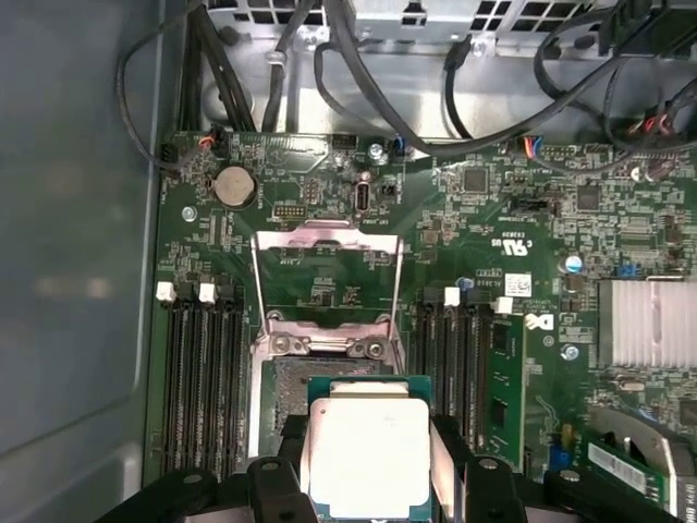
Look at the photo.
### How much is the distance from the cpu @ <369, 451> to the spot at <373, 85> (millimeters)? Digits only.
139

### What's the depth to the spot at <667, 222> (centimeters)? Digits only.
21.7

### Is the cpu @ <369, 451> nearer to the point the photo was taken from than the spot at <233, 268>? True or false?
True

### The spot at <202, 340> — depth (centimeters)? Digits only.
21.5

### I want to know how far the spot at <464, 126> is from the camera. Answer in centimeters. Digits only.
22.6

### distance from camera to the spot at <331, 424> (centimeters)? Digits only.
15.4

